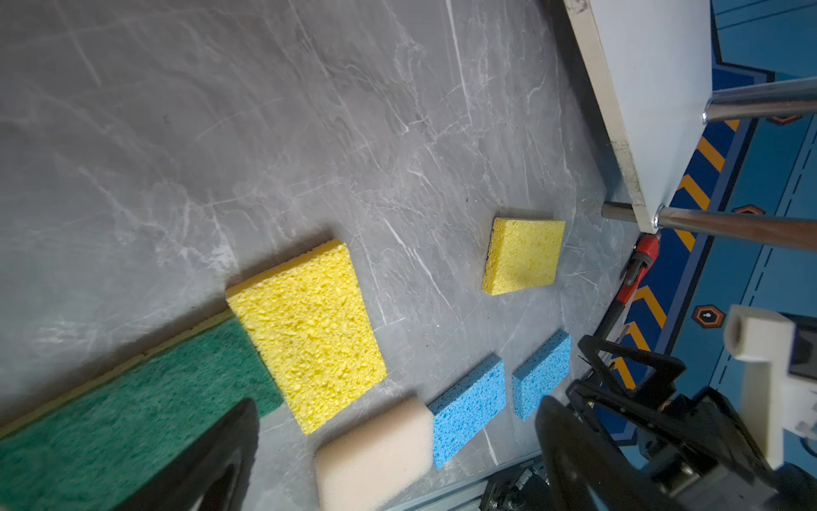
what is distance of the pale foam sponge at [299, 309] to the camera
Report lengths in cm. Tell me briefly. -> About 18.4 cm from the camera.
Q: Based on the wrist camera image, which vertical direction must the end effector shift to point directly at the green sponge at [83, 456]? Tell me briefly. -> Needs to go down.
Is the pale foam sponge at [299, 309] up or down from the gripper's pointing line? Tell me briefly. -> Go down.
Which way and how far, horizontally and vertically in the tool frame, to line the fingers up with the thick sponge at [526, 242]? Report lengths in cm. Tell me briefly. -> Shift 13.7 cm to the right and 4.3 cm down.
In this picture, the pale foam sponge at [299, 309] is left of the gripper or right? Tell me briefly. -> Left!
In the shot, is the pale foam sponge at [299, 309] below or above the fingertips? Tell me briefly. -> In the shot, the pale foam sponge at [299, 309] is above the fingertips.
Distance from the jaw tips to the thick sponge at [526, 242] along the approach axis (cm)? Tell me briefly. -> The thick sponge at [526, 242] is 21.8 cm ahead.
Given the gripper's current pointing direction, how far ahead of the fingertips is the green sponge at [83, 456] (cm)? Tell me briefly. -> Still 1.9 cm.
